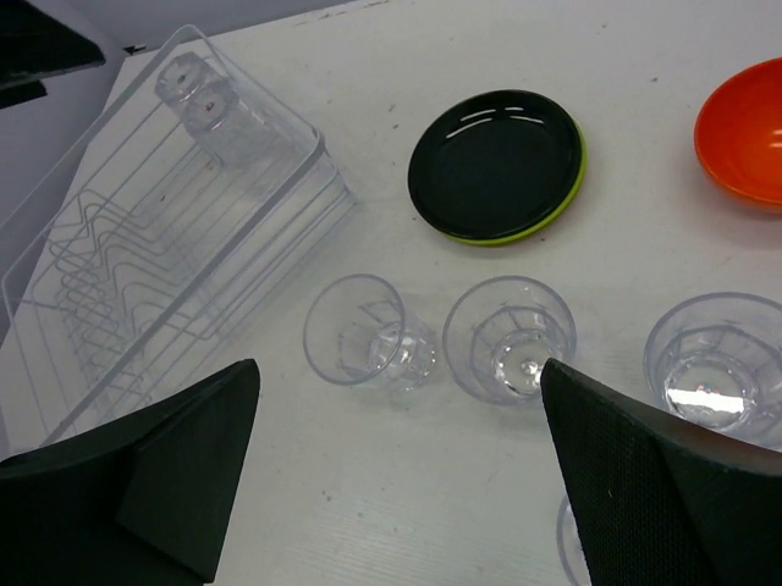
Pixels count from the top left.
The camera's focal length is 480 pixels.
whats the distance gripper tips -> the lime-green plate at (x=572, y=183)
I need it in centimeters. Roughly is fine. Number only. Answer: 29
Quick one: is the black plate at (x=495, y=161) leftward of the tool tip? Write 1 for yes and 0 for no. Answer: 0
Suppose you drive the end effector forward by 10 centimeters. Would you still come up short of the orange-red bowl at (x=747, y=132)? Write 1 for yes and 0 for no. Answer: 1
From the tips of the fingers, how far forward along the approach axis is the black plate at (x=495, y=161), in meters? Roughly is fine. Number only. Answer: 0.28
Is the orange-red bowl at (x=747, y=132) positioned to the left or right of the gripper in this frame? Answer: right
